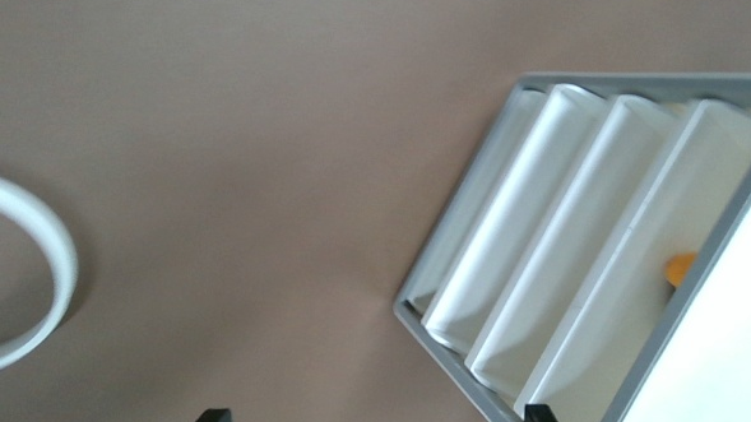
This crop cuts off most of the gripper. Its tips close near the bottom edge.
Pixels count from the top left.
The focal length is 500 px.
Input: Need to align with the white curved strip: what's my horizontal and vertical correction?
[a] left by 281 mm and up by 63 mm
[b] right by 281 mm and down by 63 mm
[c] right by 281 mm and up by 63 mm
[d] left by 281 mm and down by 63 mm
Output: a
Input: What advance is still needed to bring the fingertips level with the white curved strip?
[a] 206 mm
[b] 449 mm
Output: a
